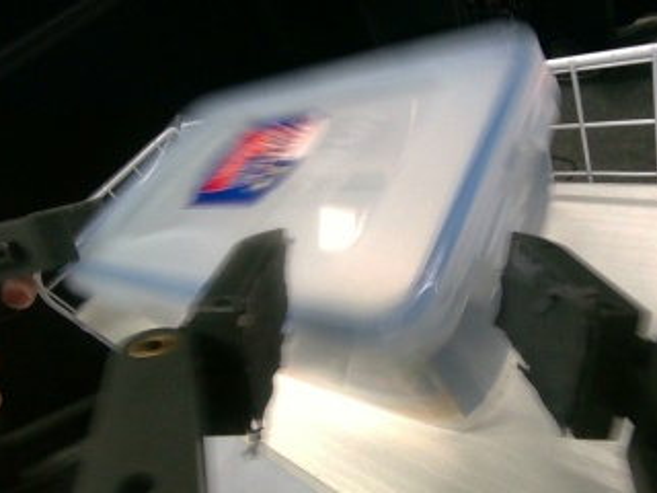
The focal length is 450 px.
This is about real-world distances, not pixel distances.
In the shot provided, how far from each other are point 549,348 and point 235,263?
6.1 cm

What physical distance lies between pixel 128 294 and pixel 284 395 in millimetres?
259

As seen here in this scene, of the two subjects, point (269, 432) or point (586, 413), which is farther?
point (269, 432)

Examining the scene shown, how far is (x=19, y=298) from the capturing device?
0.234 metres

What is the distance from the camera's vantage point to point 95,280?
21.6cm

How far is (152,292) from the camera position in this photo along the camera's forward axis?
193 mm

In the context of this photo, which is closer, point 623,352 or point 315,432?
point 623,352

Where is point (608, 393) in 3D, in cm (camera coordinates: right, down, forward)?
(4.6, 2.4, 7.0)

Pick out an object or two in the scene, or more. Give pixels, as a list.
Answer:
- container [348, 194]

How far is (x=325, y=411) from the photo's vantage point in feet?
1.283

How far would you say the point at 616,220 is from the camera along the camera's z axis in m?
0.402

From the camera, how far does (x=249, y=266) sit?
0.281ft

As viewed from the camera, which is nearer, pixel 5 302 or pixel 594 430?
pixel 594 430

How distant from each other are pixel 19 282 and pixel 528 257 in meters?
0.241

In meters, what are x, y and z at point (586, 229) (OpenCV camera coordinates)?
(0.246, -0.017, 0.412)

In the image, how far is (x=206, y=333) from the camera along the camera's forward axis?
7.3 cm

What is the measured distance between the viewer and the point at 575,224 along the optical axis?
16.60 inches
